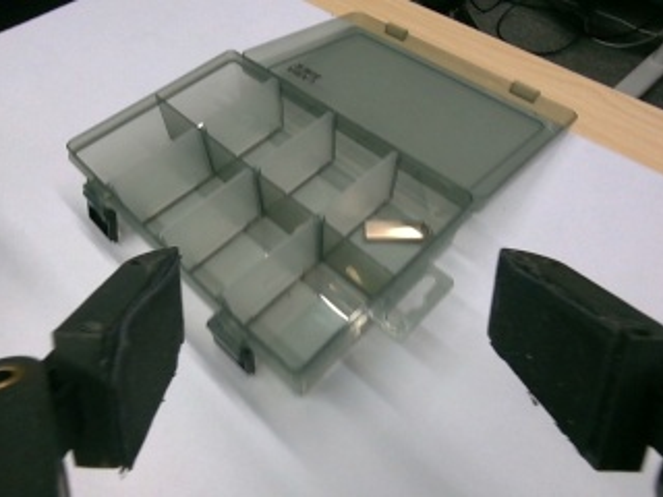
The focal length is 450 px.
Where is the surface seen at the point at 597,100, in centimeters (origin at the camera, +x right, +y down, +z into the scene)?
(21.1, -11.8, 37.3)

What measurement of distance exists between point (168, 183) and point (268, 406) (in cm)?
14.5

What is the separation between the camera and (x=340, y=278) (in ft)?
0.83

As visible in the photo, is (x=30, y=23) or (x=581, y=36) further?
(x=581, y=36)

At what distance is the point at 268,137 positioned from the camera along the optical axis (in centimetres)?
31.3

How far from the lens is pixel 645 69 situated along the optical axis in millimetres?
1352

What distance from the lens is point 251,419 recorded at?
21.0 cm

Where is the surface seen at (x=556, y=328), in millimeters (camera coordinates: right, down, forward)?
(39, 14, 82)

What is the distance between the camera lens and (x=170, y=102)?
0.29 meters

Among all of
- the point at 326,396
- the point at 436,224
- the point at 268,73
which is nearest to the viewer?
the point at 326,396

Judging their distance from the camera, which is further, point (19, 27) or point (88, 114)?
point (19, 27)

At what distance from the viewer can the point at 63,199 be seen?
0.924 ft

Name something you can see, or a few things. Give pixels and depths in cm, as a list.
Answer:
- box [274,208]: 25.5 cm

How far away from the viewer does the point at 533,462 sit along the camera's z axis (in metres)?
0.20

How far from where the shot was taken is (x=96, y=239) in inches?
10.44

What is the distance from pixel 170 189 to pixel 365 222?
121mm

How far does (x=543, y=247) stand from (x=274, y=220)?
157 millimetres

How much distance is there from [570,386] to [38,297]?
26.3 cm
